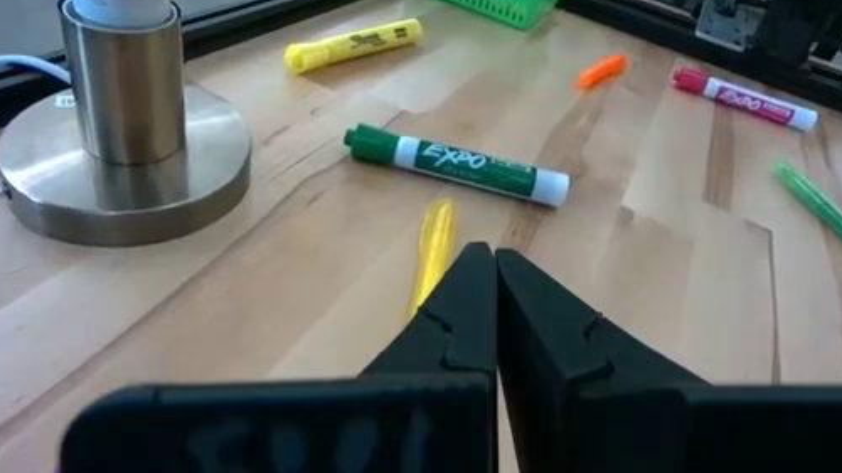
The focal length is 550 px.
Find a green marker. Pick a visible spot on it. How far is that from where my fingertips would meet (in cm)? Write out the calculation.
Where the fingertips would meet: pixel (500, 270), depth ≈ 11.0 cm
Green marker: pixel (460, 165), depth ≈ 28.5 cm
Forward = object depth − fingertip depth = 28.5 − 11.0 = 17.5 cm
Right of the fingertips ≈ -0.4 cm
Down from the fingertips ≈ -2.4 cm
Total distance = √(forward² + right² + down²) = √(17.5² + (-0.4)² + (-2.4)²) = 17.7 cm
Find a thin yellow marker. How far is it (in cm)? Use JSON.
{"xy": [436, 241], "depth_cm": 24.1}
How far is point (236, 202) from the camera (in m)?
0.243
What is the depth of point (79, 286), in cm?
19.3
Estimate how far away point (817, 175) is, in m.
0.397
